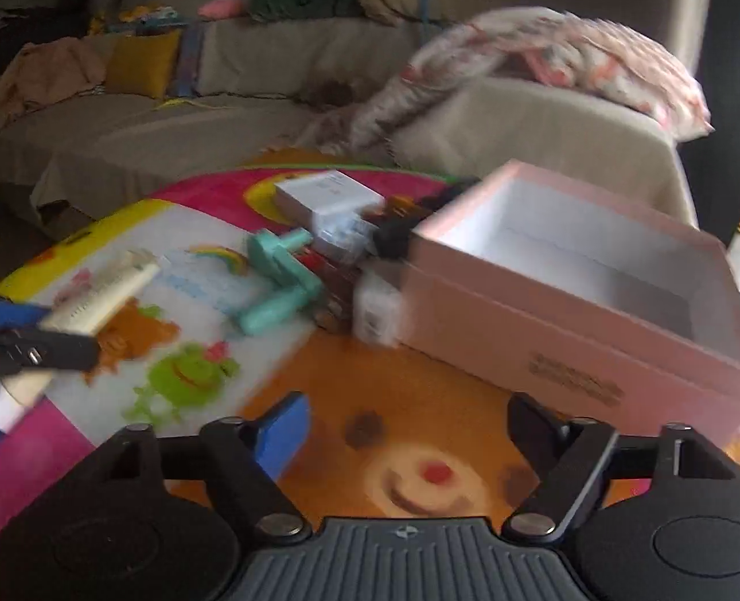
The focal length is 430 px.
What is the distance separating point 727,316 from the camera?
0.211 m

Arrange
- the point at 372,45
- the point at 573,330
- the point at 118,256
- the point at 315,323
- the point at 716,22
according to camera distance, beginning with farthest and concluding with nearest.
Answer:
the point at 372,45 → the point at 716,22 → the point at 118,256 → the point at 315,323 → the point at 573,330

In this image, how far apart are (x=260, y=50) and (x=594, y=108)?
3.702 feet

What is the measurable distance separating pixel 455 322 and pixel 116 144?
939 millimetres

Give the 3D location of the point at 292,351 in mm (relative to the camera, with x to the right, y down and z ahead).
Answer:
(-42, 28, 230)

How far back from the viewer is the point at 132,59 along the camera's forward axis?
4.120 feet

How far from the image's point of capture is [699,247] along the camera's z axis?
277 millimetres

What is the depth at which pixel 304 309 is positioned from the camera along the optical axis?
0.851 feet

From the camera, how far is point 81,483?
0.197 ft

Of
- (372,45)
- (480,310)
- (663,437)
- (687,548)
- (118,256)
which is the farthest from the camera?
(372,45)

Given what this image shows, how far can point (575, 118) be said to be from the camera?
38.5cm

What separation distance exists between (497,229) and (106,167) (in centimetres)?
83.7

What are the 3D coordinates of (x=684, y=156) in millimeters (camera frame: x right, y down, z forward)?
(676, -317, 705)

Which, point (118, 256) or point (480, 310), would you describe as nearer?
point (480, 310)

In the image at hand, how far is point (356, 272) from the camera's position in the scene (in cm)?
25.2

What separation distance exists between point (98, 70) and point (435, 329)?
6.448ft

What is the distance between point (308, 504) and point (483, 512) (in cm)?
7.3

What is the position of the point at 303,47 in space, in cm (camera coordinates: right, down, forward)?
(-20.8, -73.7, 108.7)

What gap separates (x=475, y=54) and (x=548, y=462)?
0.472 m

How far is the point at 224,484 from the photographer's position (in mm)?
69

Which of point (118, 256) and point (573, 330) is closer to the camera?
point (573, 330)

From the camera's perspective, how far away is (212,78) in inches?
49.50

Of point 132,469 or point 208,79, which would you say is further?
point 208,79
